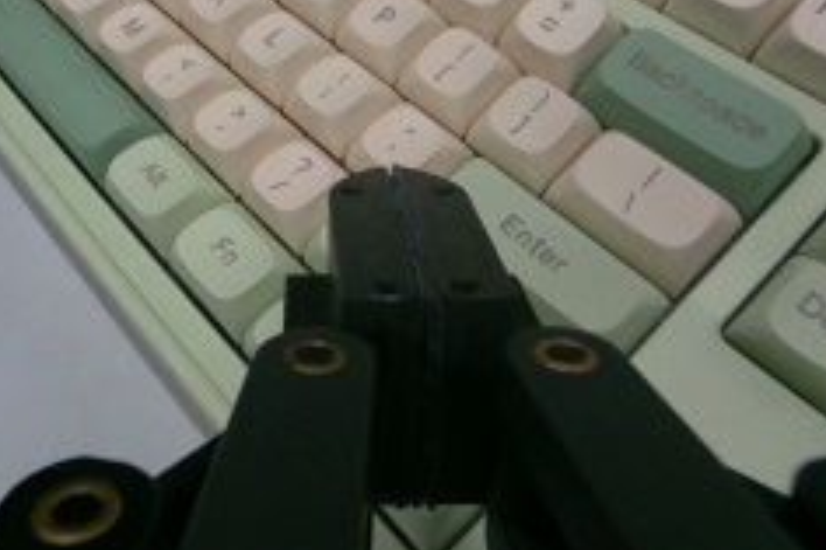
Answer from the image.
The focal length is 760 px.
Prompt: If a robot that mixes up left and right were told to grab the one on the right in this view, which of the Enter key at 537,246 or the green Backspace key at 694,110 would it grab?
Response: The Enter key

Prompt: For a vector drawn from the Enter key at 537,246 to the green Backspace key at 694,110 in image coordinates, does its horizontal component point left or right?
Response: Right

